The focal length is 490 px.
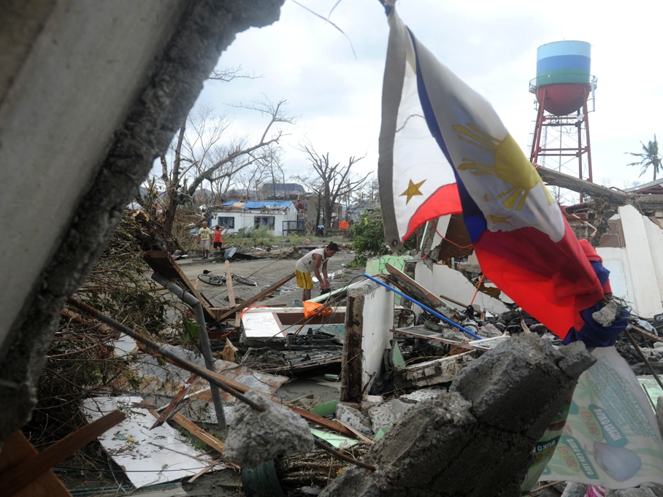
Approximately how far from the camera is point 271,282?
51.6 feet

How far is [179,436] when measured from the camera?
14.1ft

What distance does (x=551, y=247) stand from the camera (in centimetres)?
268

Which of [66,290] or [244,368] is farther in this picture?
[244,368]

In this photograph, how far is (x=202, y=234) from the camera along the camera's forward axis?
69.4 feet

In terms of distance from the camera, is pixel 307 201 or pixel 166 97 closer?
pixel 166 97

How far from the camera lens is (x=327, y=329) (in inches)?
325

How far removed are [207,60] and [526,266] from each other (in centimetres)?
219

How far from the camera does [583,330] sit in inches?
110

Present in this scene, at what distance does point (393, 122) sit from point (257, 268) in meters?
17.2

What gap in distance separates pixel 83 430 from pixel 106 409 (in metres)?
3.26

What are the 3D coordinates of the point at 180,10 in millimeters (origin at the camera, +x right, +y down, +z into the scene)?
(-412, -650, 1346)

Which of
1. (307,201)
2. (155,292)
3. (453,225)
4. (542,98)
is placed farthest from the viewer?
(307,201)

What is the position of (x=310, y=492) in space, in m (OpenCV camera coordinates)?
(-0.14, 1.67, 3.36)

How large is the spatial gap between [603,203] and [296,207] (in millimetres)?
36568

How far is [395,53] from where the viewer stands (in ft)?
6.89

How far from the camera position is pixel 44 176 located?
1094 mm

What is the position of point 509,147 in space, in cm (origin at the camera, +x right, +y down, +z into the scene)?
(89, -51, 247)

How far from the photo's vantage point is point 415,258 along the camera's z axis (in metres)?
11.8

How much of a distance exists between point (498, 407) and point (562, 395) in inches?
18.5

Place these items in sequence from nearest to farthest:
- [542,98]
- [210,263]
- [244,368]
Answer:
[244,368], [210,263], [542,98]

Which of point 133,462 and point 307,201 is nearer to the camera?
point 133,462

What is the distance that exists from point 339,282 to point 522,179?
42.5 ft
